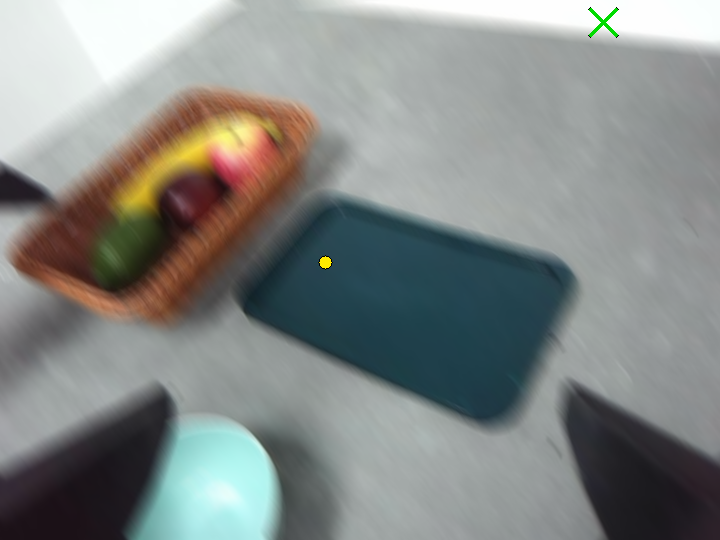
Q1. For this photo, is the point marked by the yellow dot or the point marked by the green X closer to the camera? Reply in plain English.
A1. Checking the point marked by the yellow dot against the point marked by the green X, the one with less depth is the point marked by the yellow dot.

